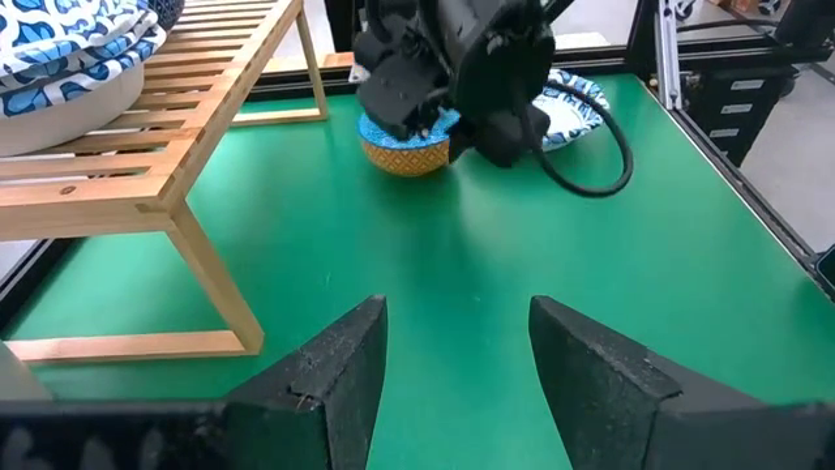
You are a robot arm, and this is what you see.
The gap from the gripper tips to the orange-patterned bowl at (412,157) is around 35.5 centimetres.
